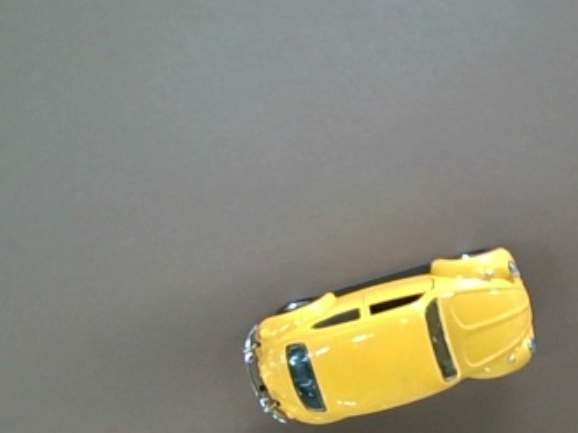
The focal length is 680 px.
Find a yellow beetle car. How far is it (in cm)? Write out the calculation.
Position in the image: (373, 346)
Opposite edges: (373, 281), (408, 402)
Size in the image = sqrt((408 - 373)**2 + (402 - 281)**2) = 126 px
Actual size ~ 4.7 cm
Distance = focal length * actual size / size in the image = 680 * 4.7 / 126 = 25.4 cm
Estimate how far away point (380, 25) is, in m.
0.25
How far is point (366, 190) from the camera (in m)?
0.26
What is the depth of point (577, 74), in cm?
25.5
